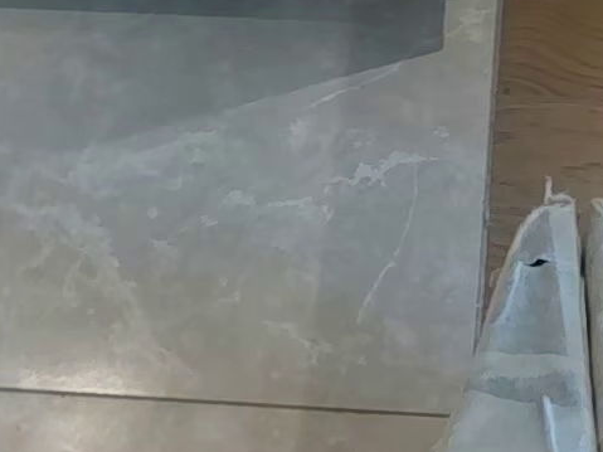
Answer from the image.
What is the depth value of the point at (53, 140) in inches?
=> 33.1 inches
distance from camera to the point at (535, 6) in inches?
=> 30.5 inches
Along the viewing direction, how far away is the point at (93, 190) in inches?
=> 32.0 inches
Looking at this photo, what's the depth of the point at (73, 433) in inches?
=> 29.2 inches
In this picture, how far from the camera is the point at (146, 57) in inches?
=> 33.4 inches
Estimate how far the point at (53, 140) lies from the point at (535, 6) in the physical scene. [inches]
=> 18.5 inches
